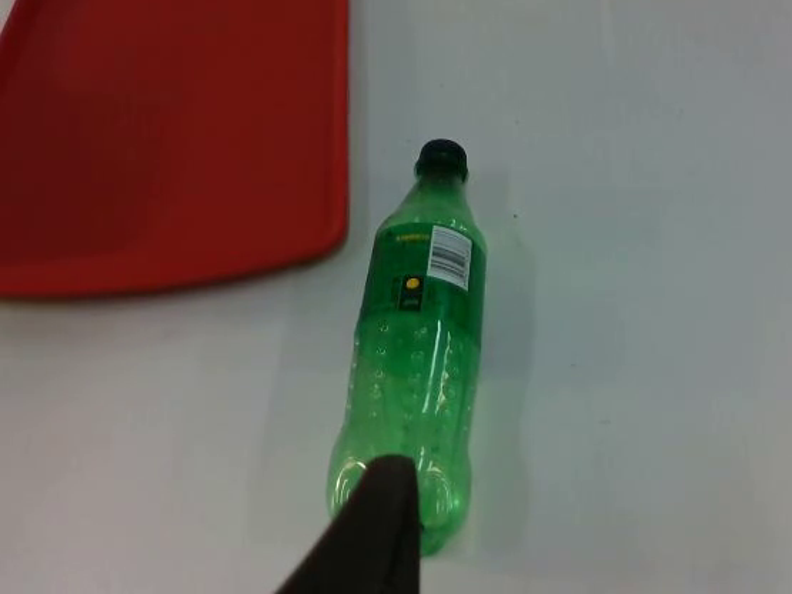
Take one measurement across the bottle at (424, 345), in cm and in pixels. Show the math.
Real size ~ 5.9 cm
Opposite edges: (356, 337), (478, 352)
Apparent size = sqrt((478 - 356)**2 + (352 - 337)**2) = 123 px
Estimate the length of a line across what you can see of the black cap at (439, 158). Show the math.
Real size ~ 2.7 cm
Opposite edges: (419, 156), (465, 161)
Apparent size = sqrt((465 - 419)**2 + (161 - 156)**2) = 46 px
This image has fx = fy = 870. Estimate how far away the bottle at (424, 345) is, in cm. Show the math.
Distance = focal length * real size / apparent size = 870 * 5.9 / 123 = 41.7 cm
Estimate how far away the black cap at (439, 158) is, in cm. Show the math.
Distance = focal length * real size / apparent size = 870 * 2.7 / 46 = 51.1 cm
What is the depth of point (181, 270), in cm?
49.8
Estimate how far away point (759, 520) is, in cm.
40.4
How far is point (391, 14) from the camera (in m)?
0.670
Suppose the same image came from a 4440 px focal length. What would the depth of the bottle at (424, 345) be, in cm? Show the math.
Distance = focal length * real size / apparent size = 4440 * 5.9 / 123 = 213.0 cm
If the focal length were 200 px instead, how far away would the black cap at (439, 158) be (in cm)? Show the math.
Distance = focal length * real size / apparent size = 200 * 2.7 / 46 = 11.7 cm
